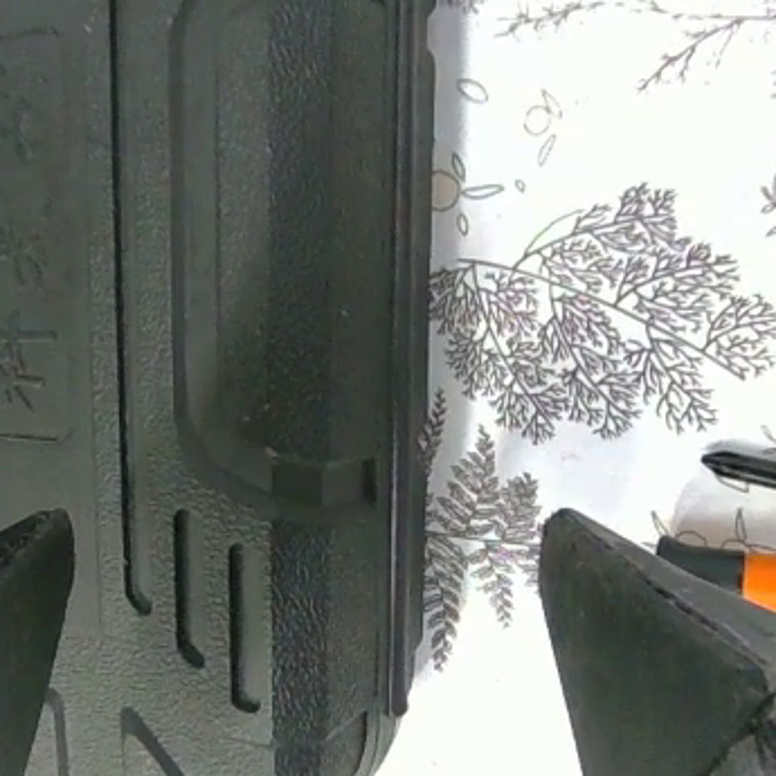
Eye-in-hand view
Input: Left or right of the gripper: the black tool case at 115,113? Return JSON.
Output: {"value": "left"}
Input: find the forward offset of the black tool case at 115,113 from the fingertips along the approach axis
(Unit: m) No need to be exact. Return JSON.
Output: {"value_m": 0.06}
